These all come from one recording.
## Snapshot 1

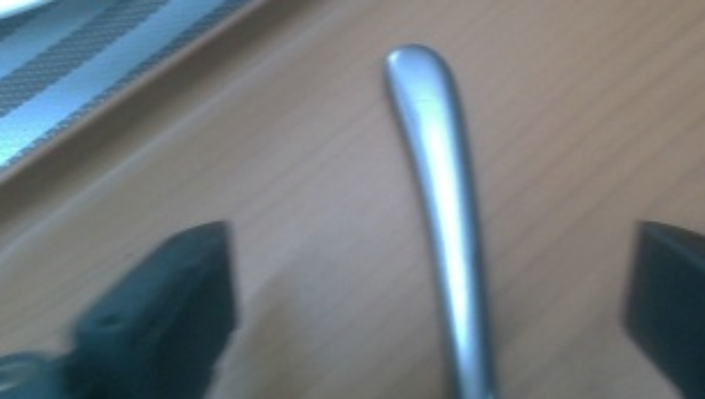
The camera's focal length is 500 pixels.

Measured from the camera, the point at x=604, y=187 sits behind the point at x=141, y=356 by 7 cm.
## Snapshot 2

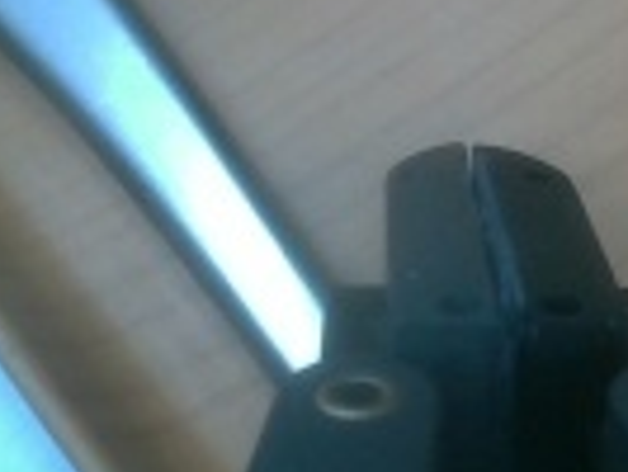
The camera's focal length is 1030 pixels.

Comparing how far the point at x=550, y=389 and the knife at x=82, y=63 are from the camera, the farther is the knife at x=82, y=63.
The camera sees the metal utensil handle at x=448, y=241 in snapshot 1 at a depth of 13 cm.
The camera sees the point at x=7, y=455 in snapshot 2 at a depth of 12 cm.
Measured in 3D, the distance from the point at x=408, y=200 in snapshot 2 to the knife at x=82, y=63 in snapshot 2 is 5 cm.
